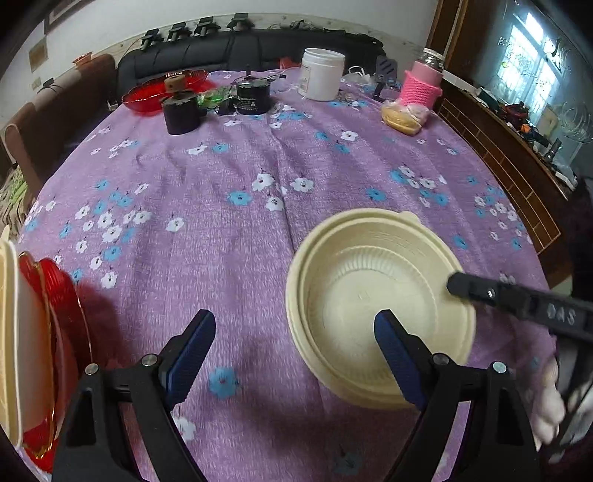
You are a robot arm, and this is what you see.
Give a pixel on a white jar, and its distance along the optical axis in cm.
=> <321, 74>, 34 cm
Compare the depth of the point at <465, 151> and the cream plastic bowl at <371, 267>; which is closer to the camera?
=> the cream plastic bowl at <371, 267>
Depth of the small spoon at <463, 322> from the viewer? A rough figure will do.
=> This photo doesn't show any small spoon.
Find the pink-sleeved bottle. Give the pixel, then the depth in cm.
=> <423, 85>, 32 cm
Give the pixel coordinates of a purple flowered tablecloth.
=> <222, 223>
What is the depth value of the point at <396, 261>? A rough figure will do.
=> approximately 18 cm
Which sits closer to the camera, the point at <324, 425> or the point at <236, 236>, in this frame?
=> the point at <324, 425>
